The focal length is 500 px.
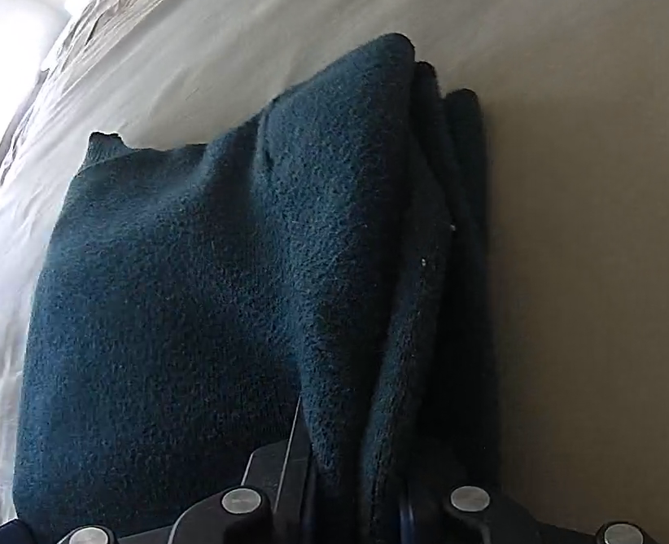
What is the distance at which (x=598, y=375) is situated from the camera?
10.9cm

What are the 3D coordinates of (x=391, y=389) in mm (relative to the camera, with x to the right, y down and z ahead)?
(12, 24, 102)

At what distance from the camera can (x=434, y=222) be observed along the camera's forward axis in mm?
122

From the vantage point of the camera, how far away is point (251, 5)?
31.3 centimetres

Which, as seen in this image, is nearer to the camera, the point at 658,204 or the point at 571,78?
the point at 658,204

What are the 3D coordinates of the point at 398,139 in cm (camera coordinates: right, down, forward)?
(1.7, -3.6, 13.3)

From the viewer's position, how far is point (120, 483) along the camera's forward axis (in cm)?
13.9

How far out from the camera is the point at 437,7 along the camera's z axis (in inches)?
7.52

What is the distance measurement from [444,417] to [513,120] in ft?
0.312

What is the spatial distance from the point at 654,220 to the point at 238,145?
14.9 cm

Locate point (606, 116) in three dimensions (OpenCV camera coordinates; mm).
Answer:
(80, -46, 129)

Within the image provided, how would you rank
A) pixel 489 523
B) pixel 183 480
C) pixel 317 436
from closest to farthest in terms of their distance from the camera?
pixel 489 523 → pixel 317 436 → pixel 183 480

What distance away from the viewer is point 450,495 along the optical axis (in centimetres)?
8.3

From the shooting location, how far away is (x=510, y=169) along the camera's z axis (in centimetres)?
14.5

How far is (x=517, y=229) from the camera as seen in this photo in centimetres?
13.7

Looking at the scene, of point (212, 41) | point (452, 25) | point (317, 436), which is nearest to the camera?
point (317, 436)

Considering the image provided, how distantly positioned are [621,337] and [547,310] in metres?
0.022

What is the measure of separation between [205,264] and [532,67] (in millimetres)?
130

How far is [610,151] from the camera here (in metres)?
0.125

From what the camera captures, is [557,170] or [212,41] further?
[212,41]

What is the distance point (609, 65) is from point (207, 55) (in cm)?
27.1

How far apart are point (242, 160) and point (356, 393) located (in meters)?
0.113

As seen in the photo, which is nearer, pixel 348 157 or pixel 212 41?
pixel 348 157
